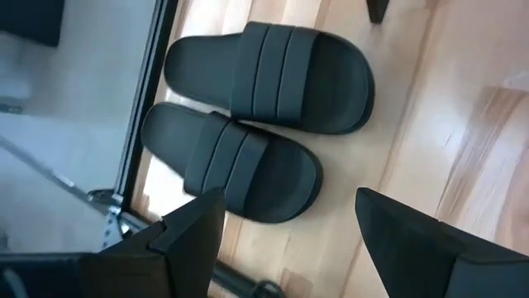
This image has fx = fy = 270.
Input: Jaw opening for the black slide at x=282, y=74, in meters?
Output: 0.103 meters
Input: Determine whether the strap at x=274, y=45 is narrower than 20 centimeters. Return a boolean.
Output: True
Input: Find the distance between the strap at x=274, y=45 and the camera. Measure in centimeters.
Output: 27.5 centimeters
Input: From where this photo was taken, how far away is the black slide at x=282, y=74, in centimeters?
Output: 27.0 centimeters
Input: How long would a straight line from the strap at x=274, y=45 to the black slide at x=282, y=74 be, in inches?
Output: 1.3 inches
